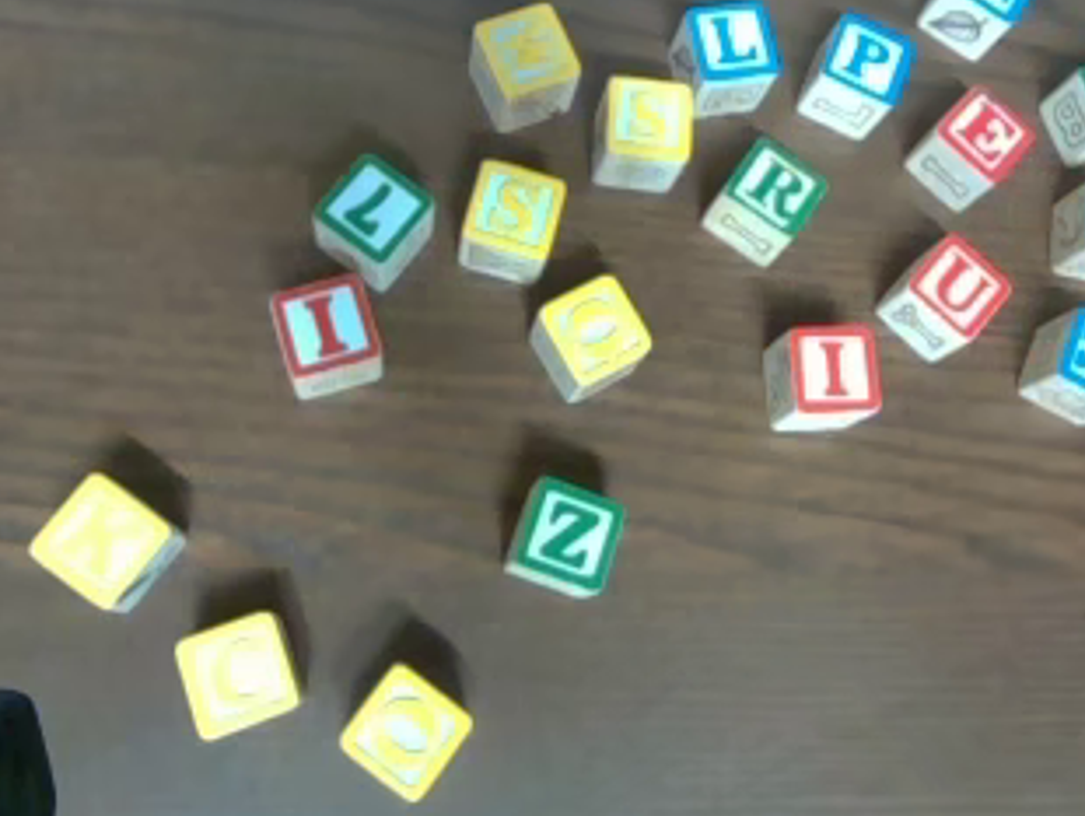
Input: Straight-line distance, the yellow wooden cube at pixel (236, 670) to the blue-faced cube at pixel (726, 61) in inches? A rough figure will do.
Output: About 10 in
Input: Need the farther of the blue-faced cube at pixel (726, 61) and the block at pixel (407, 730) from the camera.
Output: The blue-faced cube
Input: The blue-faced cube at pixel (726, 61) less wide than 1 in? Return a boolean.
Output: False
